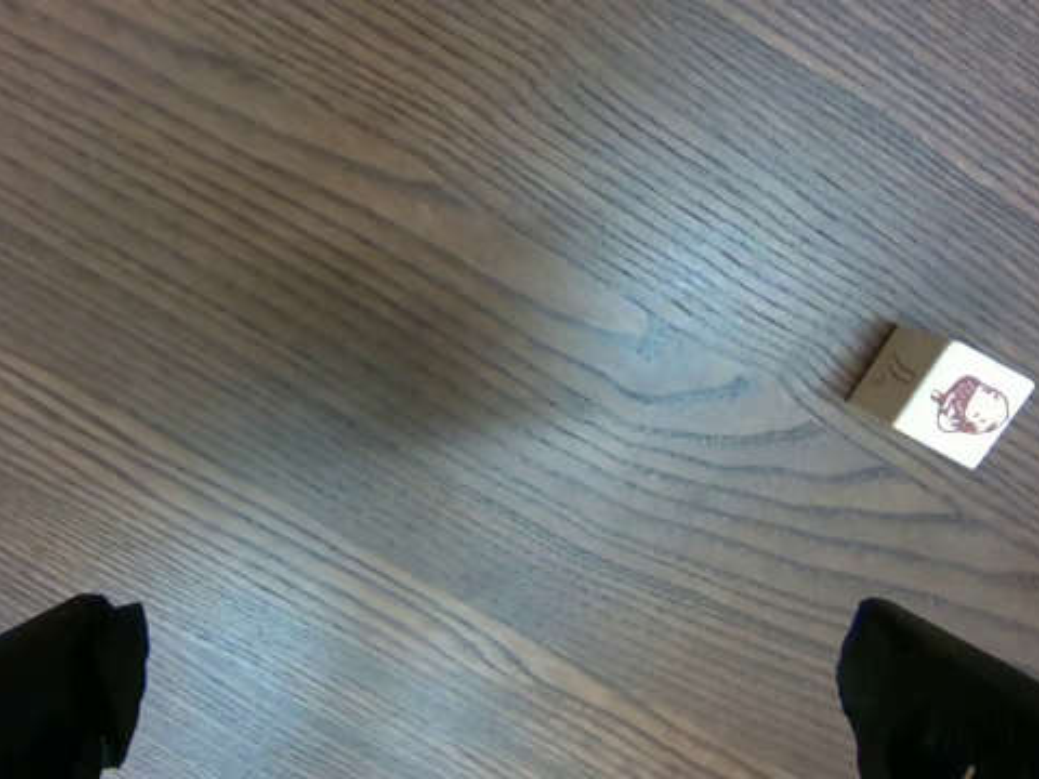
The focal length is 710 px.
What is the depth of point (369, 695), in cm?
26.7
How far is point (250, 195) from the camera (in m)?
0.224
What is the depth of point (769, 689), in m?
0.265
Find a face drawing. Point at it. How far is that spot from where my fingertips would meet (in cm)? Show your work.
Where the fingertips would meet: at (459, 639), depth ≈ 9.5 cm
Face drawing: at (975, 412), depth ≈ 20.6 cm
Forward = object depth - fingertip depth = 20.6 - 9.5 = 11.1 cm
Right of the fingertips ≈ 15.2 cm
Down from the fingertips ≈ -2.7 cm
Total distance = √(forward² + right² + down²) = √(11.1² + 15.2² + (-2.7)²) = 19.0 cm
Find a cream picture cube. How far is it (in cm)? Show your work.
Location: (936, 388)
Edges: (916, 438), (968, 347)
Apparent size = √((968 - 916)² + (438 - 347)²) = 105 px
Actual size ≈ 3.0 cm
Distance from the camera = focal length · actual size / apparent size = 710 · 3.0 / 105 = 20.3 cm
